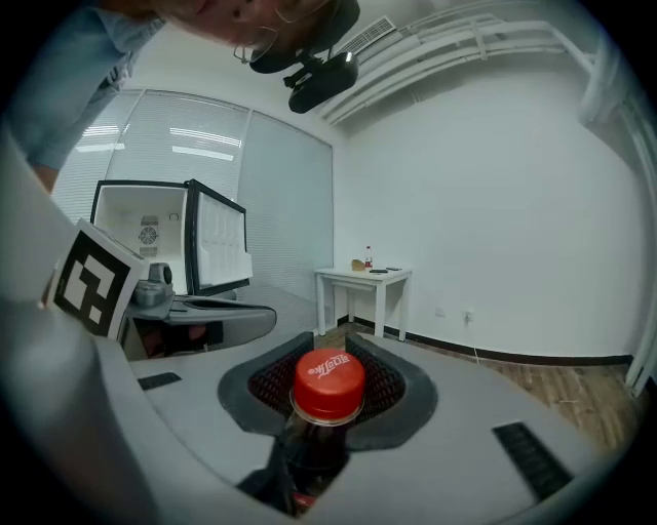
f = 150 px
Going straight from the small white table at x=364, y=274 to the spot at pixel x=384, y=182 covers 1.1 m.
The distance separating the spot at pixel x=277, y=163 and the spot at pixel x=458, y=233 is roughly 1.8 m.
The vector from the spot at pixel x=243, y=270 to the spot at pixel x=377, y=225 has a length of 1.4 m.
From the camera, the spot at pixel x=300, y=257 is more distant than the small white table at x=364, y=274 by 0.4 m.
Seen from the camera, the spot at pixel x=277, y=163 lies at a depth of 1.3 m.
The camera is separated from the spot at pixel x=246, y=212 by 1.2 m.
